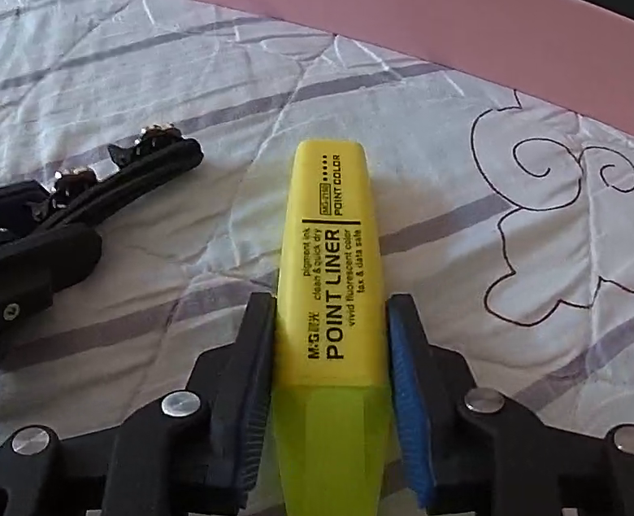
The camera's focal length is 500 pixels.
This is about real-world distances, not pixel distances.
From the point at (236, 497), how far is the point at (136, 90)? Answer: 15.8 centimetres
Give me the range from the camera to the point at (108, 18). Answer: 20.8 centimetres
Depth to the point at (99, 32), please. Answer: 20.2 centimetres
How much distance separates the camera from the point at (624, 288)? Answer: 13.2 centimetres
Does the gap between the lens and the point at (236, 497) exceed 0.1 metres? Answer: No
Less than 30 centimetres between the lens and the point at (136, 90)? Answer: Yes
